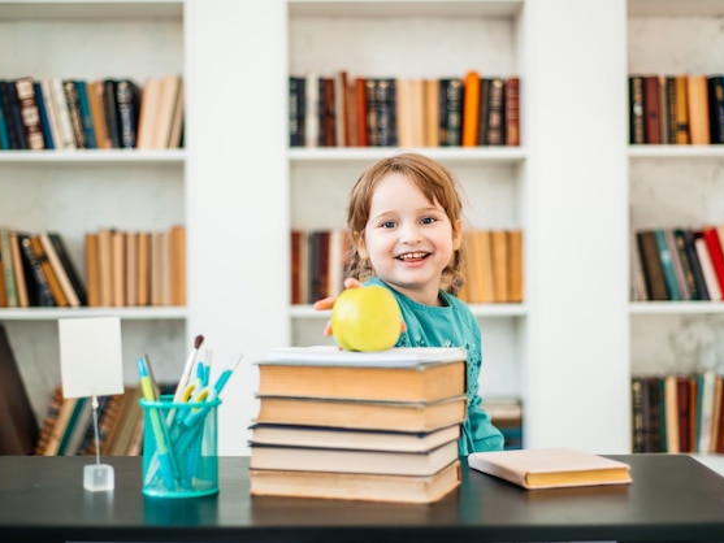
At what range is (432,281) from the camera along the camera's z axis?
164cm

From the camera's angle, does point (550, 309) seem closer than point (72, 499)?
No

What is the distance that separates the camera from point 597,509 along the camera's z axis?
104cm

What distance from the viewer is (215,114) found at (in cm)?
308

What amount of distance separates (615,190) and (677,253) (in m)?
0.33

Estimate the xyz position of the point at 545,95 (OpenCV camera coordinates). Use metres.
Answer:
(0.60, -0.57, 3.07)

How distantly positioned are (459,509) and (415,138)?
2.22 meters

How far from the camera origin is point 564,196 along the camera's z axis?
10.1 ft

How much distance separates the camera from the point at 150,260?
3.18 metres

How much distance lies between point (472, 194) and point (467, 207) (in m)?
0.09

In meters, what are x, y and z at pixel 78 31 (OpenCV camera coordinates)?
(-1.02, -0.86, 3.41)

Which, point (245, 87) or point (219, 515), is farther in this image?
point (245, 87)

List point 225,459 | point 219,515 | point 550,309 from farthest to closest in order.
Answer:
point 550,309 > point 225,459 > point 219,515

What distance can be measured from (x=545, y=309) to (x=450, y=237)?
5.12ft

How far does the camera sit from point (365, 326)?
1138 mm

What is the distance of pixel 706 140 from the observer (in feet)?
10.4

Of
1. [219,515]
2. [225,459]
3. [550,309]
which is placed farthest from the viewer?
[550,309]

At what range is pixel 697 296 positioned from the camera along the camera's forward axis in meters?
3.16

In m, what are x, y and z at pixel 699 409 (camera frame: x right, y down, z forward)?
(1.13, 0.46, 3.13)

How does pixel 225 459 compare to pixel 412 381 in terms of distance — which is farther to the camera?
pixel 225 459

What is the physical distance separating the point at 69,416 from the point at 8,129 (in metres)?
0.98

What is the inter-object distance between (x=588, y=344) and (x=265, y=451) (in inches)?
83.9

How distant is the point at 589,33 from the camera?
306cm
